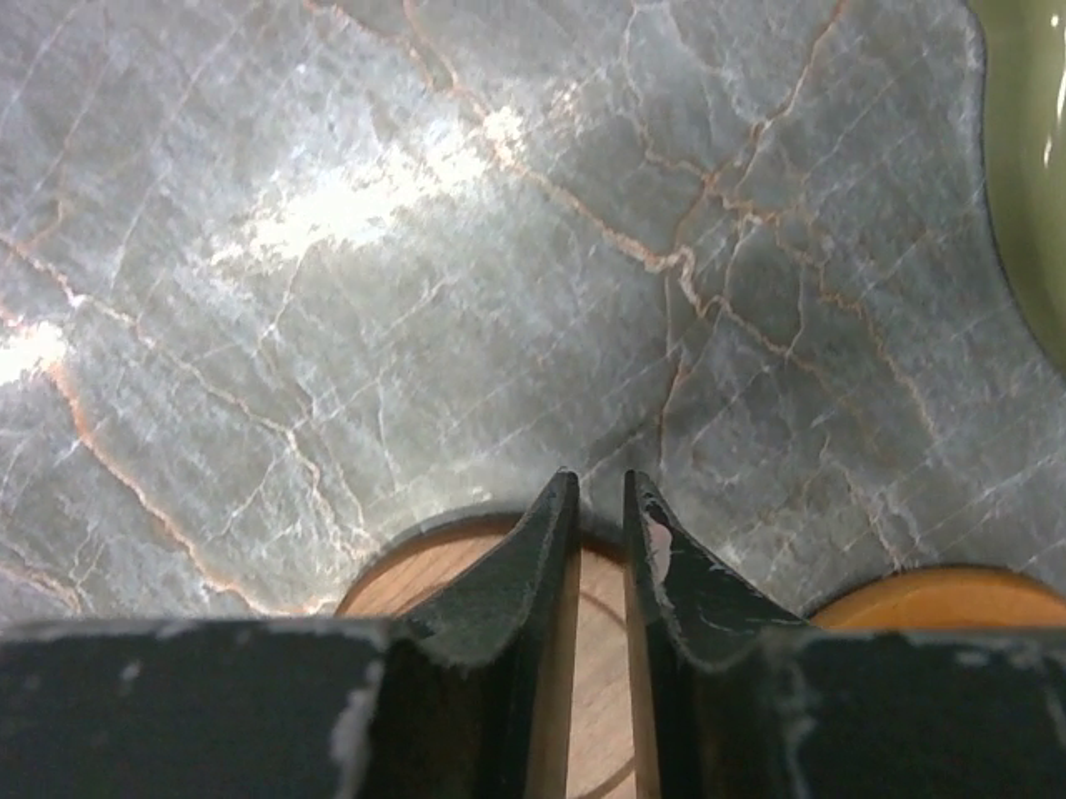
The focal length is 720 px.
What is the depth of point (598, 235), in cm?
14.2
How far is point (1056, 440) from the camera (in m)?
0.156
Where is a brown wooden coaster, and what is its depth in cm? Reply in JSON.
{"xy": [422, 565], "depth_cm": 15.8}
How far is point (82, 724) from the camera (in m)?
0.031
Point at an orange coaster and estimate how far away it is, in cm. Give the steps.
Location: (946, 598)
Edge pixels: (840, 598), (1063, 598)
Size in pixels = 1063 − 840 = 223 px
Actual size ≈ 5.0 cm
Distance from the camera = focal length × actual size ÷ size in pixels = 720 × 5.0 ÷ 223 = 16.1 cm
